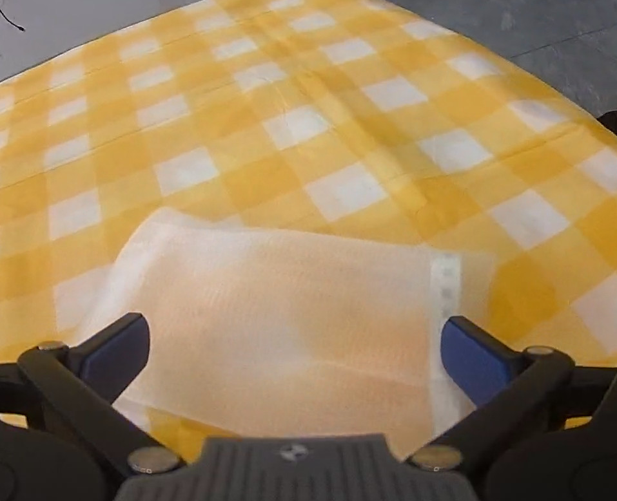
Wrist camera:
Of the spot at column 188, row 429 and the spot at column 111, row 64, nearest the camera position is the spot at column 188, row 429.
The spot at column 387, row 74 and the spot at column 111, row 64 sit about 195 mm from each other.
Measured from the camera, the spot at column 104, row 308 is 173 mm away.
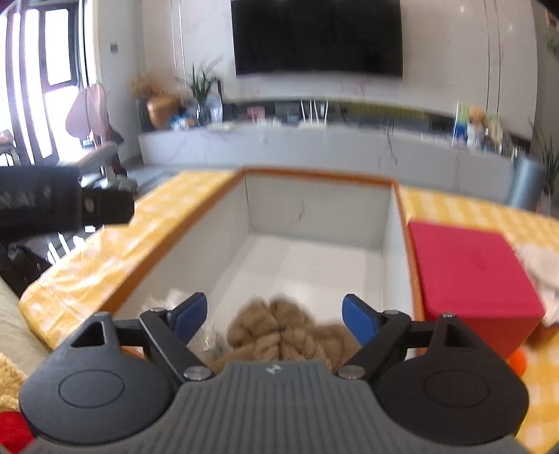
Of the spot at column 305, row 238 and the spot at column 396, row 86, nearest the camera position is the spot at column 305, row 238.
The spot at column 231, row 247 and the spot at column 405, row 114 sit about 1700 mm from each other.
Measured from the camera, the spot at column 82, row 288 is 314 mm away.
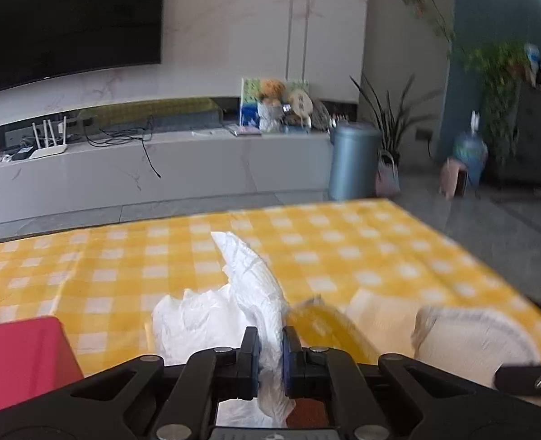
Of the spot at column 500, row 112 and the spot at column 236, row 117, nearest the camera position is the spot at column 236, row 117.
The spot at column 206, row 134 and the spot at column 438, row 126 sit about 1671 mm from each other.
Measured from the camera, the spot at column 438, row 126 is 2217 mm away.
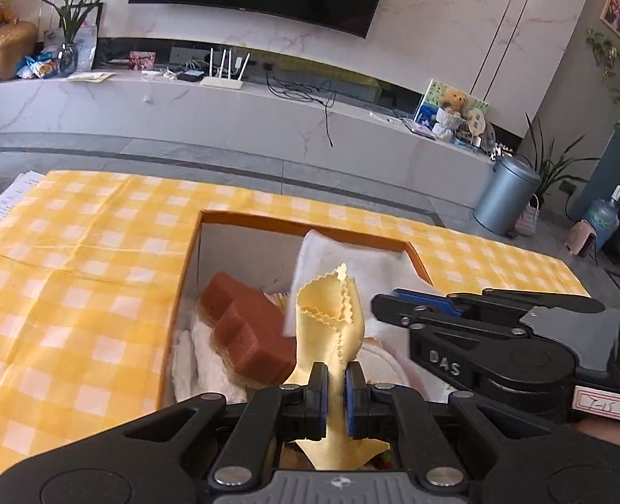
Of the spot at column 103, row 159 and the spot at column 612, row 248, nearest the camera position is the spot at column 103, row 159.
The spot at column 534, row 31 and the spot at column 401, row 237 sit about 1841 mm from each other.
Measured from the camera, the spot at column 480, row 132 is 1745 mm away.
